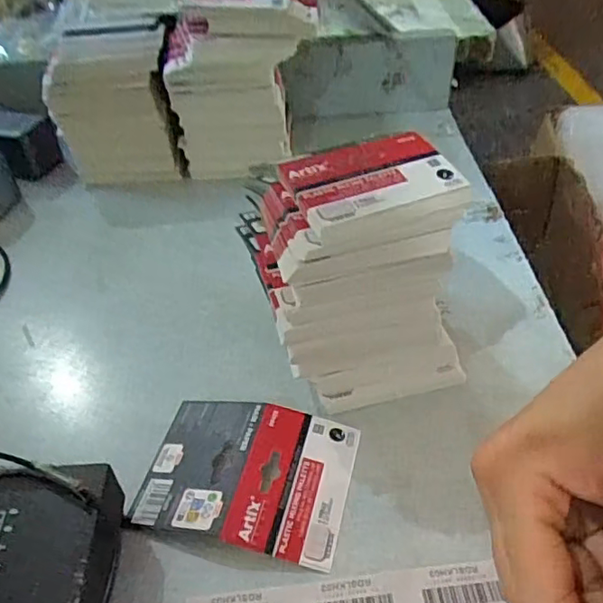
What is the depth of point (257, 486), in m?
0.362
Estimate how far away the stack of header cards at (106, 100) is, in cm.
59.7
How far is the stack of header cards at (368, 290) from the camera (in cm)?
39.3
